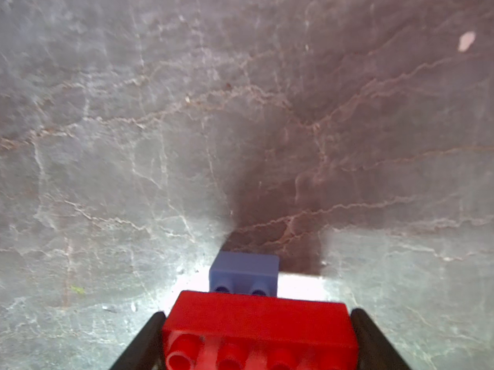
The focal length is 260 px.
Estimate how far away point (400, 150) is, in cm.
12.1
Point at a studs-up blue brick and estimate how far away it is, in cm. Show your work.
Pixel: (242, 273)
Endpoints: (209, 271), (277, 276)
Size in the image = √((277 - 209)² + (276 - 271)²) = 68 px
Real size ≈ 3.1 cm
Depth = focal length × real size / size in the image = 260 × 3.1 / 68 = 11.9 cm
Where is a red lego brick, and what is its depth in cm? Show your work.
Pixel: (260, 355)
Endpoints: (164, 351), (356, 365)
Size in the image = √((356 - 164)² + (365 - 351)²) = 193 px
Real size ≈ 6.0 cm
Depth = focal length × real size / size in the image = 260 × 6.0 / 193 = 8.1 cm
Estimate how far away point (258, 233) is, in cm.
13.4
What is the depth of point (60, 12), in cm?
12.6
